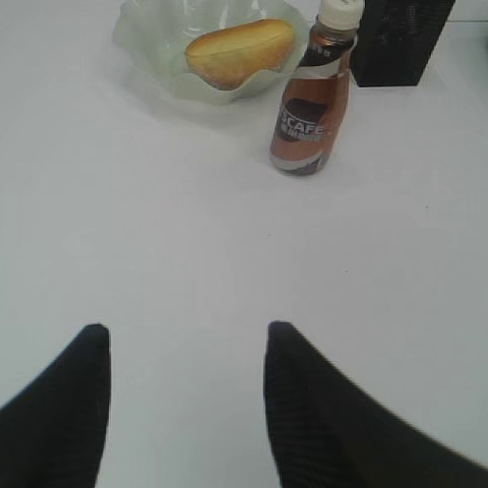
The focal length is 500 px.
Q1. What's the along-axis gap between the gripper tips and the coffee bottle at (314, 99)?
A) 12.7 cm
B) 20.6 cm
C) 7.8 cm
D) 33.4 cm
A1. D

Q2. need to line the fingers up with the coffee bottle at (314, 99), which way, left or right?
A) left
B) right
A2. B

